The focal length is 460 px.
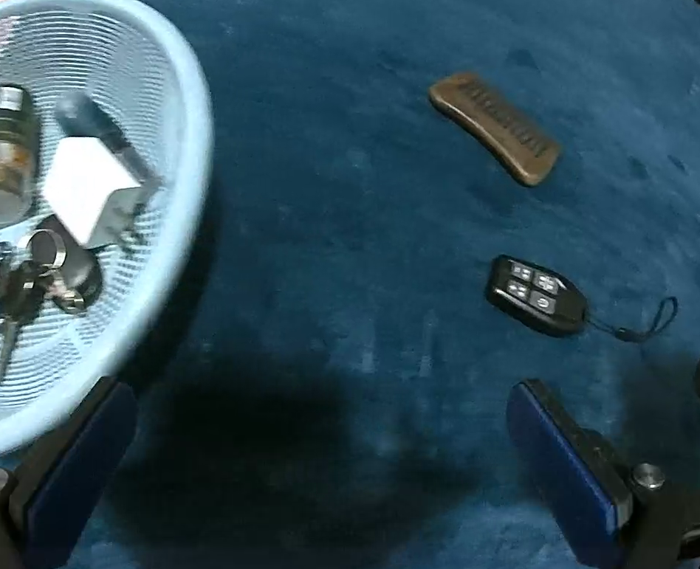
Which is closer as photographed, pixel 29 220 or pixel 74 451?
pixel 74 451

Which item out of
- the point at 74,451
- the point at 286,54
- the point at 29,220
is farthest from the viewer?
the point at 286,54

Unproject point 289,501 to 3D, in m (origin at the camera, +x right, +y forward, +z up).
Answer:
(-0.027, 0.193, -0.101)

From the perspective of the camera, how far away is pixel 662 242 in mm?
270

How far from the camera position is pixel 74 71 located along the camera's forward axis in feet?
0.72

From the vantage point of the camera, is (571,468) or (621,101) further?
(621,101)

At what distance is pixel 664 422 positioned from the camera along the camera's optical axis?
229 mm

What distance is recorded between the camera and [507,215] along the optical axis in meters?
0.26

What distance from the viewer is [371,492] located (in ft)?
0.66

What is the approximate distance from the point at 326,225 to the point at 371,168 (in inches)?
1.78

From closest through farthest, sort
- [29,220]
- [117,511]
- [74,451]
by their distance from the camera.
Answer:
[74,451] < [117,511] < [29,220]

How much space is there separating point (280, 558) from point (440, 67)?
0.31 m

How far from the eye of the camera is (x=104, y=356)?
0.13 m

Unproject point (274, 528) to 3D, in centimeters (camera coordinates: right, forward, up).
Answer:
(-3.4, 18.8, -11.5)

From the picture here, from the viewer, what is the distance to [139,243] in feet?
0.71

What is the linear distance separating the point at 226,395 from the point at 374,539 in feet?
0.33

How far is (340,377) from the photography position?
0.21m

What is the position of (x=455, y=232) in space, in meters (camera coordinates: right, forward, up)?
(0.059, 0.248, 0.028)

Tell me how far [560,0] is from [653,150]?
18.0cm

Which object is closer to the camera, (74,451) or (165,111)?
(74,451)

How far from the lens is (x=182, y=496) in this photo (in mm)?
186

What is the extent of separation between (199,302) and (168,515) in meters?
0.11

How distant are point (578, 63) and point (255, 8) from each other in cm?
26.8
